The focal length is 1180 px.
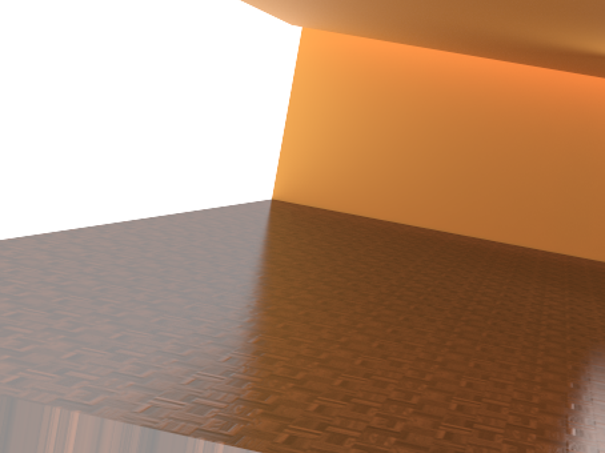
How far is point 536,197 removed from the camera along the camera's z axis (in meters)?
11.3

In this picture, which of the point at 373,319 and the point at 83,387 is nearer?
the point at 83,387

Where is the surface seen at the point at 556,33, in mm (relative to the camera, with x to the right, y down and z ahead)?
(1653, -1253, 7544)

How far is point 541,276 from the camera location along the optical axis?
8.96 metres

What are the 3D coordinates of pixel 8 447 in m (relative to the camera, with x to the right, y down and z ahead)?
(-0.82, 0.61, 3.44)

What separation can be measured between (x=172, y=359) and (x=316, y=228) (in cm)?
551

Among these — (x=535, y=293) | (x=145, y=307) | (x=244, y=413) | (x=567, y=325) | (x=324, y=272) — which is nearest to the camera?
(x=244, y=413)

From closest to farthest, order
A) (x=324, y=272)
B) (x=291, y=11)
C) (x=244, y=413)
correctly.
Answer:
(x=244, y=413), (x=324, y=272), (x=291, y=11)

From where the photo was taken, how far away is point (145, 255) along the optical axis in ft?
21.7

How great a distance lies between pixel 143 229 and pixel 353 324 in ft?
8.39

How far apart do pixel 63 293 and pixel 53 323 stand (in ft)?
2.01

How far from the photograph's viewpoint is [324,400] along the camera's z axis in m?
3.98

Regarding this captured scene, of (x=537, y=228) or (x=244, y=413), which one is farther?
(x=537, y=228)

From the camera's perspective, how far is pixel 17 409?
11.2 feet

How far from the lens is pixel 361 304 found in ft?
20.1

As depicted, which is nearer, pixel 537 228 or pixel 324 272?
pixel 324 272

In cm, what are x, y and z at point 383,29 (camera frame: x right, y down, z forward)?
(68, -165, 984)

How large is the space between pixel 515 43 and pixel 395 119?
114 inches

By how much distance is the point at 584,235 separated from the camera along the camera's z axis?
36.9ft

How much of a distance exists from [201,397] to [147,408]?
26cm

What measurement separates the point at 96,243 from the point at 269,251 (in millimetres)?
1336

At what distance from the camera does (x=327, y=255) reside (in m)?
8.00

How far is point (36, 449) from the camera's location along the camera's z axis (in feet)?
11.2
